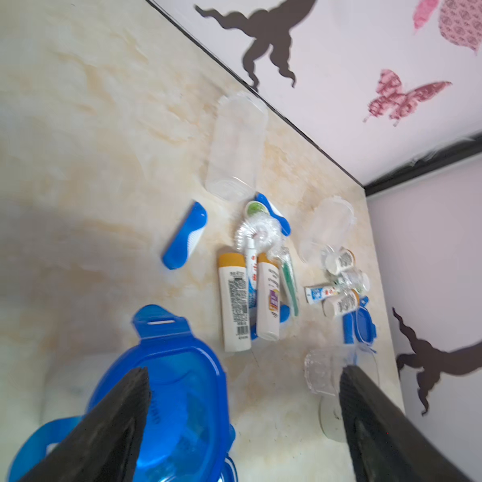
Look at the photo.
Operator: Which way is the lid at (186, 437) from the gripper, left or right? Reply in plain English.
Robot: From the hand's current position, the lid at (186, 437) is to the left.
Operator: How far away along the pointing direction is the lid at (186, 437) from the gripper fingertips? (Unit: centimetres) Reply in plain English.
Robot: Measured along the approach axis, the fingertips are short of the lid at (186, 437) by 2.1 cm.
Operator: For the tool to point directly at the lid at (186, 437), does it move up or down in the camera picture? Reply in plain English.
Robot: In the wrist camera image, pointing straight at the lid at (186, 437) requires the gripper to move down.
